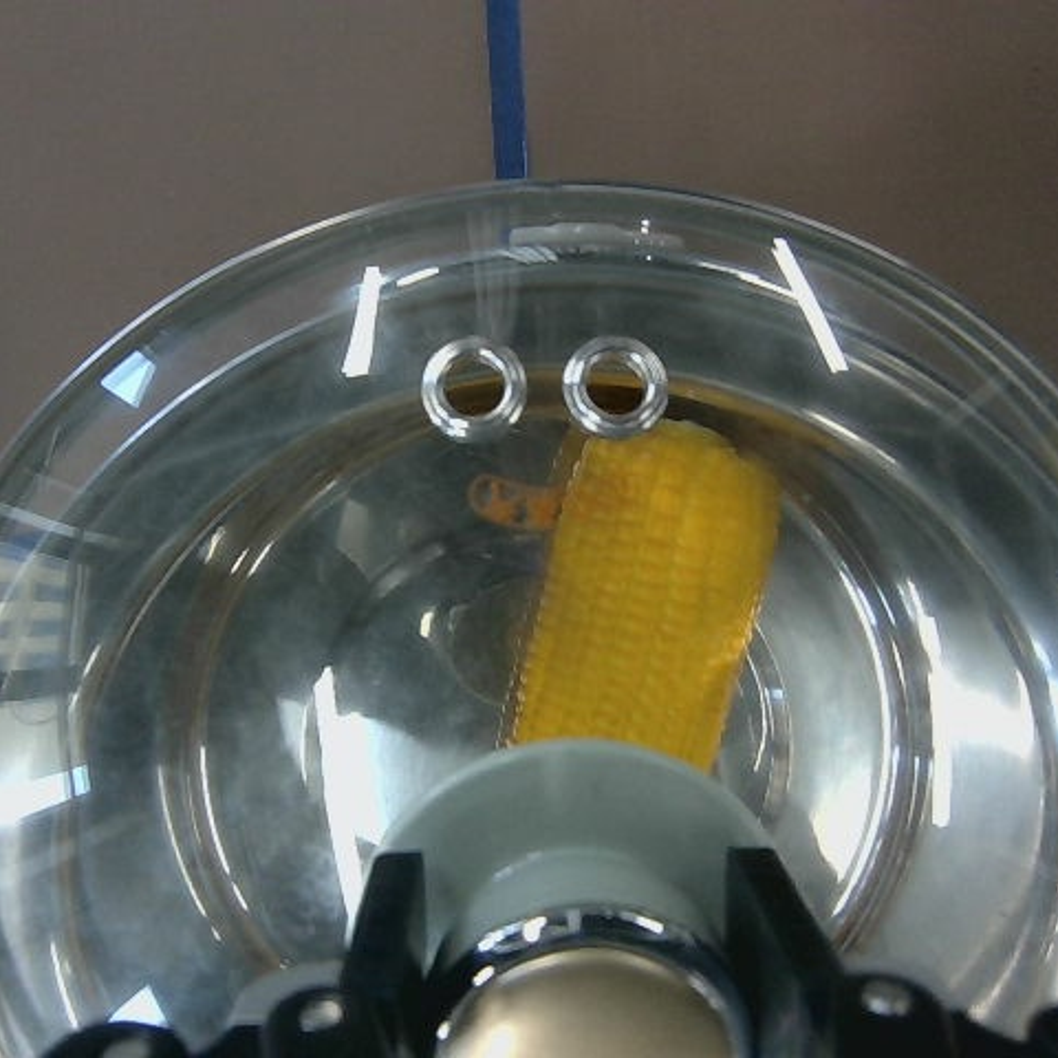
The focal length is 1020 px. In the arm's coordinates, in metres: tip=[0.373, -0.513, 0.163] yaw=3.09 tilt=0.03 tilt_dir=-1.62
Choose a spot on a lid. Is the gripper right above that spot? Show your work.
Lid: pixel (230, 605)
Spot straight below the gripper: (573, 905)
Gap right in the image ≈ -0.075 m
Gap up in the image ≈ 0.037 m
Image right, in the arm's axes = (cos(yaw), sin(yaw)) = (cos(3.09), sin(3.09)) = (-0.999, 0.052)
Image up, in the arm's axes = (-sin(yaw), cos(yaw)) = (-0.052, -0.999)
Move = gap right × image right + gap up × image up = -0.075 × (-0.999, 0.052) + 0.037 × (-0.052, -0.999) = (0.073, -0.041) m
New position = tip + move = (0.373, -0.513) + (0.073, -0.041) = (0.446, -0.554) m
Length of the move = √(0.073² + (-0.041)²) = 0.084 m
Lined up (within 0.02 m)? 0.084 ≥ 0.02, so no
